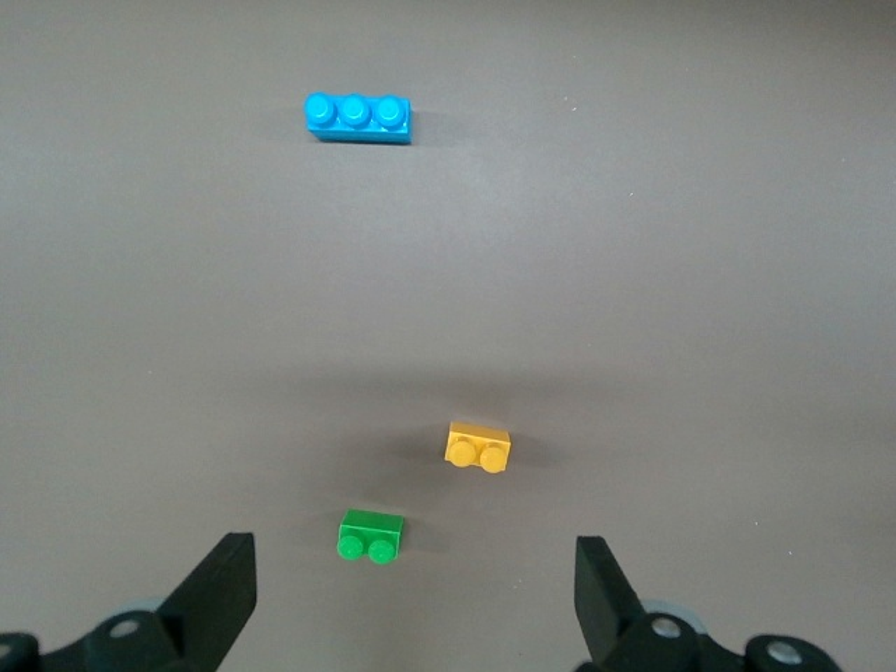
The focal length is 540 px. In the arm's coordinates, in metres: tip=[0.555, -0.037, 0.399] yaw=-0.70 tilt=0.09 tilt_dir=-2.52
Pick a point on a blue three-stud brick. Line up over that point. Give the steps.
Blue three-stud brick: at (353, 118)
Spot straight below the gripper: (450, 335)
Offset right in the image ≈ -0.082 m
Offset up in the image ≈ 0.207 m
Image right, in the arm's axes = (cos(yaw), sin(yaw)) = (cos(-0.70), sin(-0.70)) = (0.765, -0.644)
Image up, in the arm's axes = (-sin(yaw), cos(yaw)) = (0.644, 0.765)
Move = offset right × image right + offset up × image up = -0.082 × (0.765, -0.644) + 0.207 × (0.644, 0.765) = (0.071, 0.211) m
New position = tip + move = (0.555, -0.037) + (0.071, 0.211) = (0.626, 0.174) m
Length of the move = √(0.071² + 0.211²) = 0.223 m
Lined up to begin with (within 0.02 m)? 0.223 ≥ 0.02, so no
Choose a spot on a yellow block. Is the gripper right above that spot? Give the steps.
Yellow block: at (473, 447)
Spot straight below the gripper: (450, 335)
Offset right in the image ≈ 0.022 m
Offset up in the image ≈ -0.106 m
Image right, in the arm's axes = (cos(yaw), sin(yaw)) = (cos(-0.70), sin(-0.70)) = (0.765, -0.644)
Image up, in the arm's axes = (-sin(yaw), cos(yaw)) = (0.644, 0.765)
Move = offset right × image right + offset up × image up = 0.022 × (0.765, -0.644) + (-0.106) × (0.644, 0.765) = (-0.051, -0.095) m
New position = tip + move = (0.555, -0.037) + (-0.051, -0.095) = (0.504, -0.132) m
Length of the move = √((-0.051)² + (-0.095)²) = 0.108 m
Lined up (within 0.02 m)? 0.108 ≥ 0.02, so no
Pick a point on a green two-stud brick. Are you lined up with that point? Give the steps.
Green two-stud brick: at (368, 532)
Spot straight below the gripper: (450, 335)
Offset right in the image ≈ -0.086 m
Offset up in the image ≈ -0.196 m
Image right, in the arm's axes = (cos(yaw), sin(yaw)) = (cos(-0.70), sin(-0.70)) = (0.765, -0.644)
Image up, in the arm's axes = (-sin(yaw), cos(yaw)) = (0.644, 0.765)
Move = offset right × image right + offset up × image up = -0.086 × (0.765, -0.644) + (-0.196) × (0.644, 0.765) = (-0.192, -0.095) m
New position = tip + move = (0.555, -0.037) + (-0.192, -0.095) = (0.363, -0.132) m
Length of the move = √((-0.192)² + (-0.095)²) = 0.214 m
Lined up (within 0.02 m)? 0.214 ≥ 0.02, so no
